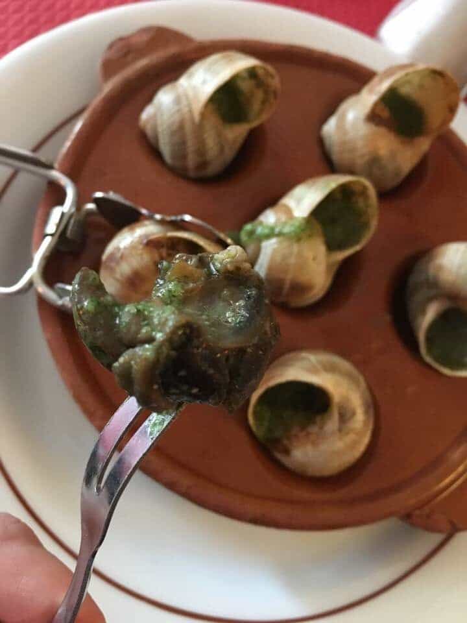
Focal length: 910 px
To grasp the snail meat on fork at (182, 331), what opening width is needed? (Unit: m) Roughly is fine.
0.03m
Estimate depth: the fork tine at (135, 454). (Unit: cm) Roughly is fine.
15cm
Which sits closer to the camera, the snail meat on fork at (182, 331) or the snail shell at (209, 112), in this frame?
the snail meat on fork
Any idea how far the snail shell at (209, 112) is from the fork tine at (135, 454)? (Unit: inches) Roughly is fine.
4in
